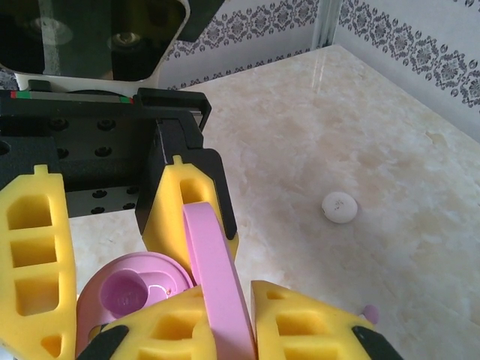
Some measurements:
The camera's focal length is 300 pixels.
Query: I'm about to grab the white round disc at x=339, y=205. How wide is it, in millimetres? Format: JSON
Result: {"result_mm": 49}
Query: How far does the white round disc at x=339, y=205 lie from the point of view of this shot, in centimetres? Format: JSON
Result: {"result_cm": 41.9}
